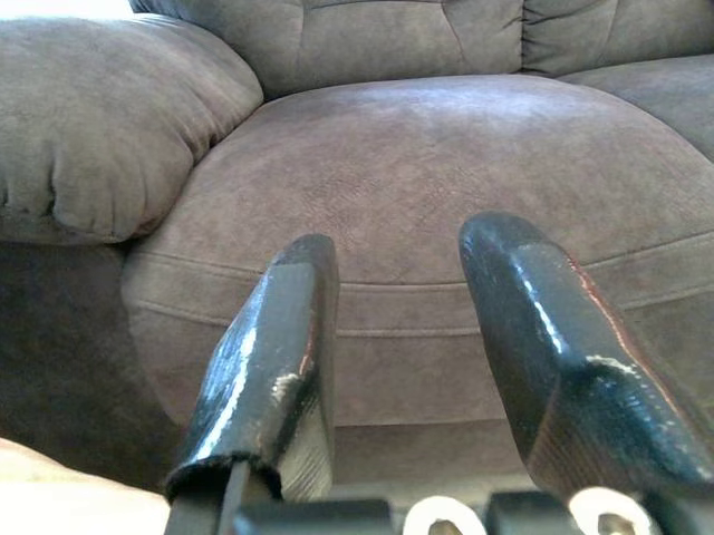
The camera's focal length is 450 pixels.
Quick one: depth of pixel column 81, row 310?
The image puts pixel column 81, row 310 at a depth of 0.344m.
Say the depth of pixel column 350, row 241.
From the lens, pixel column 350, row 241 is about 0.334m away.
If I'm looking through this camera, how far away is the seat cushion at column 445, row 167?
Relative to the camera, the seat cushion at column 445, row 167 sits at a depth of 0.368m.
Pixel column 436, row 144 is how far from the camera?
The camera is separated from pixel column 436, row 144 by 0.391m.
